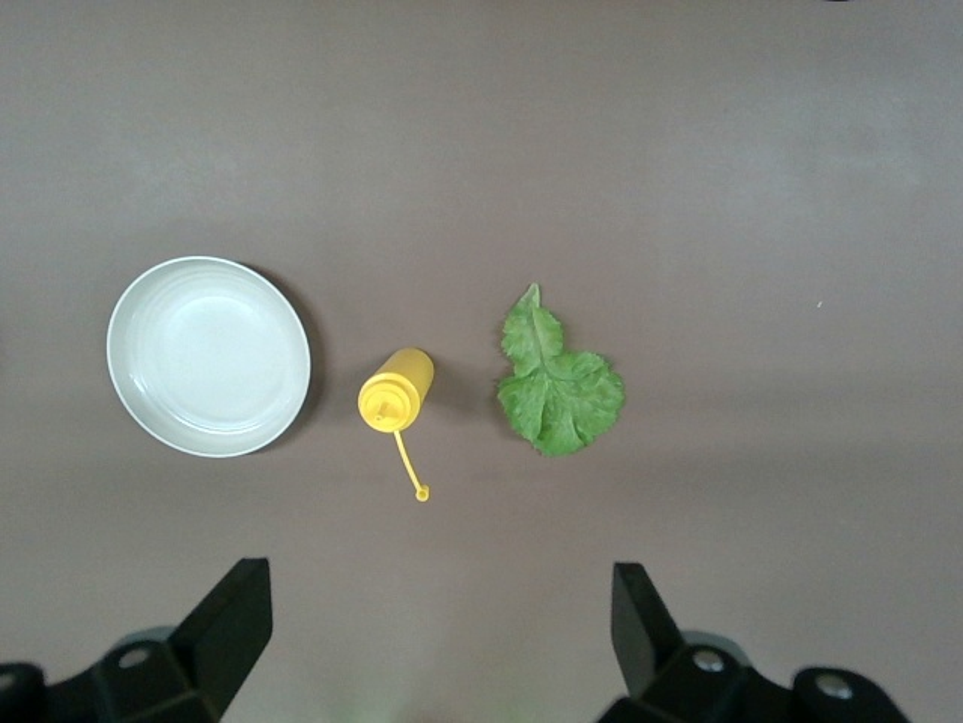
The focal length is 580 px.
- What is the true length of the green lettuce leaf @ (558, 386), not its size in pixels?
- ~14.4 cm
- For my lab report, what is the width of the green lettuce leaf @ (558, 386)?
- ~9.3 cm
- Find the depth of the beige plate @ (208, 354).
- ~58.0 cm
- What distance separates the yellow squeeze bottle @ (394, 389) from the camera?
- ~43.6 cm
